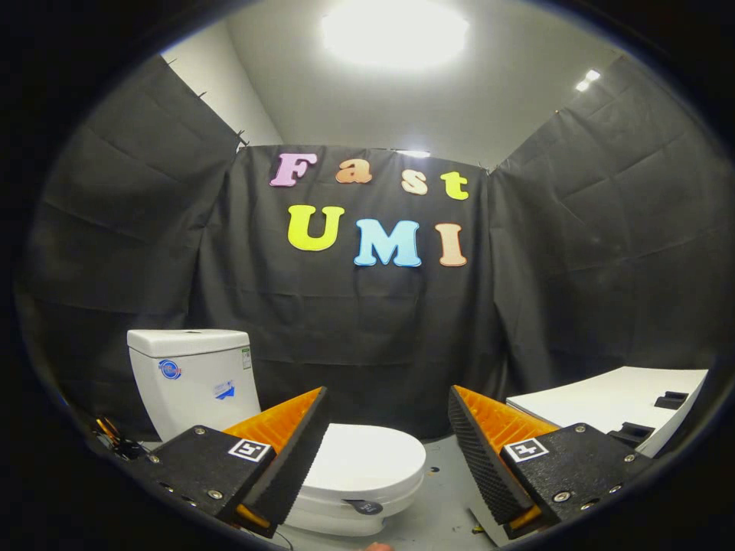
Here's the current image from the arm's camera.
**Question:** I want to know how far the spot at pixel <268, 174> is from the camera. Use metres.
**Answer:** 1.516

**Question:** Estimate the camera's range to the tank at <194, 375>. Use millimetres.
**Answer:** 388

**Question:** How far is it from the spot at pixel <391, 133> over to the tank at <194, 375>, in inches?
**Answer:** 136.7

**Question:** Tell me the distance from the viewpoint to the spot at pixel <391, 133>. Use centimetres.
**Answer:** 282.5

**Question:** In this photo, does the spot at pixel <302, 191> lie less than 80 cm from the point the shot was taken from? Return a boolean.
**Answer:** False

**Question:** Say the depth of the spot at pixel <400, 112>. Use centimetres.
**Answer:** 247.2

